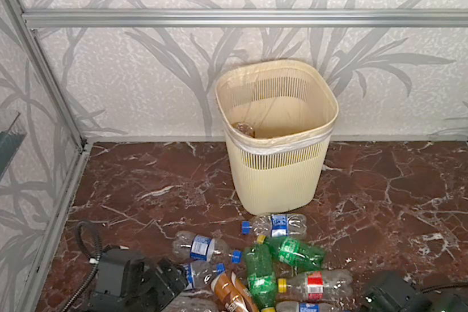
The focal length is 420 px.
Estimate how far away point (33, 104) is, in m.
1.053
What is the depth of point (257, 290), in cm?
89.7
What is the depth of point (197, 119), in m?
1.237
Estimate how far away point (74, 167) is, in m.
1.240
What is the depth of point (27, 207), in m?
1.025
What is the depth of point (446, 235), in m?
1.035
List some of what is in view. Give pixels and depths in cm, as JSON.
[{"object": "cream ribbed waste bin", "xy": [279, 118], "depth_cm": 110.5}, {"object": "brown Nescafe coffee bottle", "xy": [230, 285], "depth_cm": 88.3}, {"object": "small bottle blue cap", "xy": [271, 225], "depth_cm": 101.0}]
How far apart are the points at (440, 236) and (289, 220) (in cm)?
38.0
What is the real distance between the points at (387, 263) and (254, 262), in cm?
31.7
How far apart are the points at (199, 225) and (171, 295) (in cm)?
35.9
